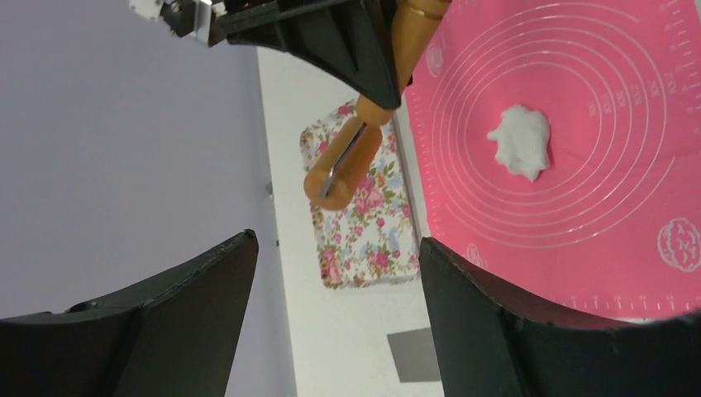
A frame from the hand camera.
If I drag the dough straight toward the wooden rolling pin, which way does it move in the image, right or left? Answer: left
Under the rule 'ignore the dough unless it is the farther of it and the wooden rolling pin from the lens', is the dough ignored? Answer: no
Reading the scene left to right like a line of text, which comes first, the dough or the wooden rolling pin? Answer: the wooden rolling pin
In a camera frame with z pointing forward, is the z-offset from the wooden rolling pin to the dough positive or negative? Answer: positive
